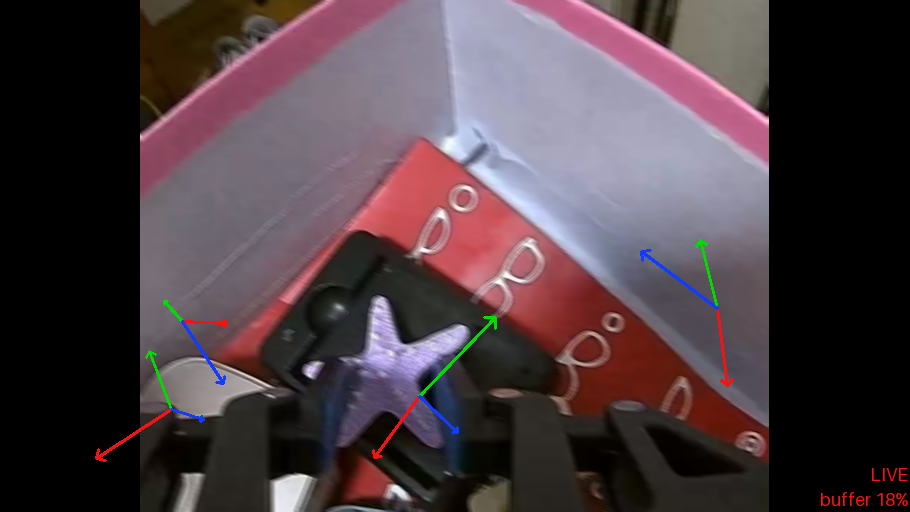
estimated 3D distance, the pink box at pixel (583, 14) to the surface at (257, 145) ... 10.1 centimeters
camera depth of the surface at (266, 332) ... 20.7 centimeters
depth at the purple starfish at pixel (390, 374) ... 14.0 centimeters
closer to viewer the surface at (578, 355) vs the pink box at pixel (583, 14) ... The pink box at pixel (583, 14)
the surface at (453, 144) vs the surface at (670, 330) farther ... The surface at (453, 144)
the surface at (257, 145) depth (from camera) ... 15.8 centimeters
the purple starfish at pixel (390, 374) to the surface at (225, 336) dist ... 9.6 centimeters
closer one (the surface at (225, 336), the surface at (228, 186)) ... The surface at (228, 186)
